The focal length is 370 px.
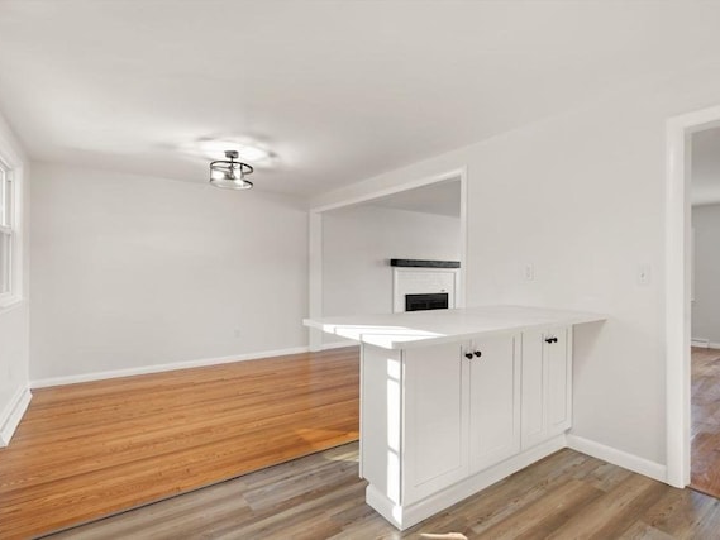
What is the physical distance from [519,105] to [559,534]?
2.54 meters

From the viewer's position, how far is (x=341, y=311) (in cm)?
611

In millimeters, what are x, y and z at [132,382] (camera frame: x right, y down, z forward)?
(-2587, 1278, 4223)

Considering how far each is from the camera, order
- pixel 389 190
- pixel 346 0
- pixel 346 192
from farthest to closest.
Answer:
1. pixel 346 192
2. pixel 389 190
3. pixel 346 0

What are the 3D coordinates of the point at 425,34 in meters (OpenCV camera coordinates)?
(0.32, -1.14, 1.82)

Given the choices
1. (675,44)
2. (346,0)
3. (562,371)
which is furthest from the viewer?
(562,371)

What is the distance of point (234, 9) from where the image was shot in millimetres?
1637

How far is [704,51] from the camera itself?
1992 millimetres

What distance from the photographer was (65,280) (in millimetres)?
4132

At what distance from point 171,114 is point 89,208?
7.72 feet

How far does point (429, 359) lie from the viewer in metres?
1.87

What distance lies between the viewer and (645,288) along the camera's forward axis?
2330 millimetres

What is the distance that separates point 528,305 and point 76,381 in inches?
188

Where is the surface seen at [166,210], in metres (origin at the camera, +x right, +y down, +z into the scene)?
(-2.46, -0.75, 4.72)

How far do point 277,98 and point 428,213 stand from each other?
484cm

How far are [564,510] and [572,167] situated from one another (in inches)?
85.2

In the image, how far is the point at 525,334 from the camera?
2351 mm

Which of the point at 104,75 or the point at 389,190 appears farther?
the point at 389,190

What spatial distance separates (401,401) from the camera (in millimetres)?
1778

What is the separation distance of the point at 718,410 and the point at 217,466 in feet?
13.9

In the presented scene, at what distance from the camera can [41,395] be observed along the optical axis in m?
3.78

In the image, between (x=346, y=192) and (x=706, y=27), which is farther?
(x=346, y=192)

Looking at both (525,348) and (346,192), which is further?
(346,192)
